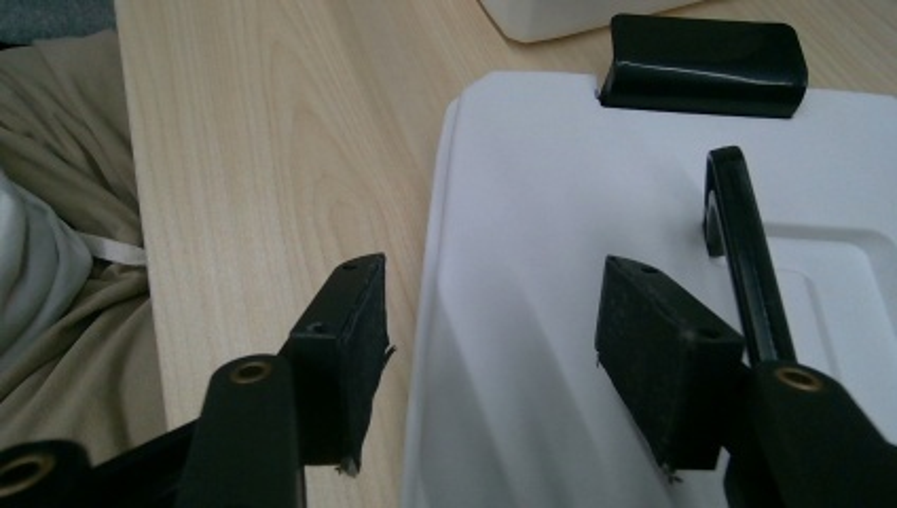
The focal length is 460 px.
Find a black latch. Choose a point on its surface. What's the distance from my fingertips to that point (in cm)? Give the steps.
Where the fingertips would meet: pixel (484, 280), depth ≈ 11.2 cm
Black latch: pixel (699, 64), depth ≈ 15.7 cm
Ahead = object depth - fingertip depth = 15.7 - 11.2 = 4.5 cm
Right of the fingertips ≈ 7.8 cm
Down from the fingertips ≈ -7.1 cm
Distance = sqrt(ahead^2 + right^2 + down^2) = sqrt(4.5^2 + 7.8^2 + (-7.1)^2) = 11.5 cm
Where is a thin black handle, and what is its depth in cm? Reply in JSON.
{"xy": [741, 223], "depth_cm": 10.4}
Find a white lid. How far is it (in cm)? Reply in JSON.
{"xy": [591, 159], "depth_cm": 15.4}
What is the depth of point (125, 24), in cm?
21.8
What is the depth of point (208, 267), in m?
0.166
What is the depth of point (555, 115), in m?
0.162
